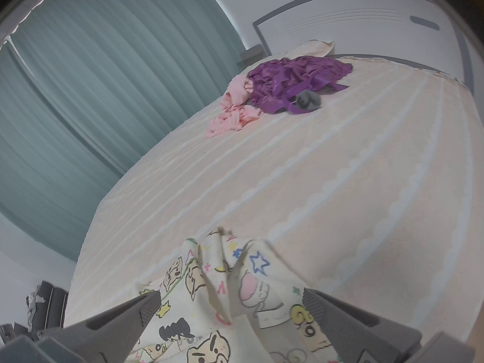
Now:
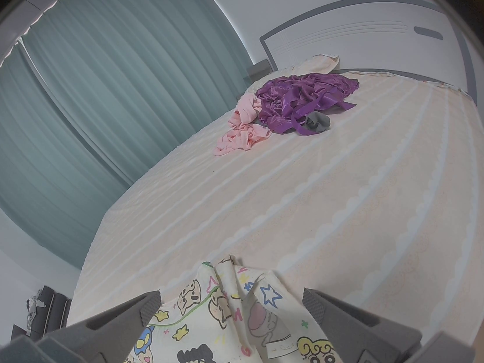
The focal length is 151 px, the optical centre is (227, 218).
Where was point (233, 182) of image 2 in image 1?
[224, 160]
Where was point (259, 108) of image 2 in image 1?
[250, 89]
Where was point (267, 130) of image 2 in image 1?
[258, 110]
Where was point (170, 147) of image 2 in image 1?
[162, 134]
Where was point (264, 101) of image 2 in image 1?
[256, 82]
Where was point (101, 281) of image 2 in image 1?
[96, 268]
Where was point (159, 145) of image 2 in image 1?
[152, 132]
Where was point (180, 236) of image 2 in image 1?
[172, 215]
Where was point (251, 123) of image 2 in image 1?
[242, 105]
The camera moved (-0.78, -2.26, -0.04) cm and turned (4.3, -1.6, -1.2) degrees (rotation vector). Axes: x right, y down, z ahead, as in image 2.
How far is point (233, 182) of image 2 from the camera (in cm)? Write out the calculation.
In image 1: (224, 160)
Lens distortion: small
Without the rotation = (224, 160) rotated by (-4.3, 1.6, 1.2) degrees = (229, 173)
Parallax in y = 173 - 182 = -9 px, too small to triangulate
Depth by eye ~ 32.3 cm
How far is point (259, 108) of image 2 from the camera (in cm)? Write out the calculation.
In image 1: (250, 89)
Lens distortion: too large to triangulate
Depth by eye ~ 40.6 cm
